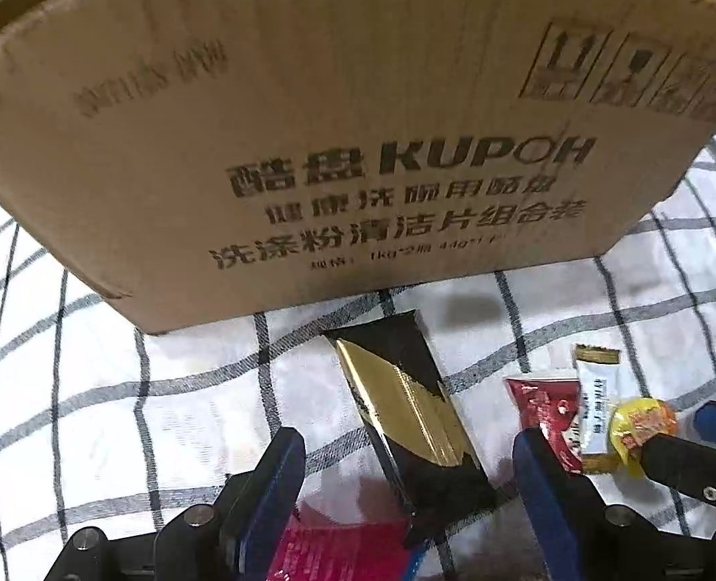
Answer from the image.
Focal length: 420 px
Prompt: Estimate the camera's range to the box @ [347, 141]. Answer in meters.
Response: 0.095 m.

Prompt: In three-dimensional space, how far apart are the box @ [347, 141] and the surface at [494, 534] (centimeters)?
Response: 15.2 cm.

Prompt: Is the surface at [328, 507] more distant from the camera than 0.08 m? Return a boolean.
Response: True

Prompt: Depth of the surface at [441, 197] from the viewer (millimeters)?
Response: 124 mm.

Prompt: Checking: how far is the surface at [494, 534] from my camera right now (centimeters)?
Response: 14.0 cm.

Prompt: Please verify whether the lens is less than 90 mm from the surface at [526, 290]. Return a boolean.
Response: False

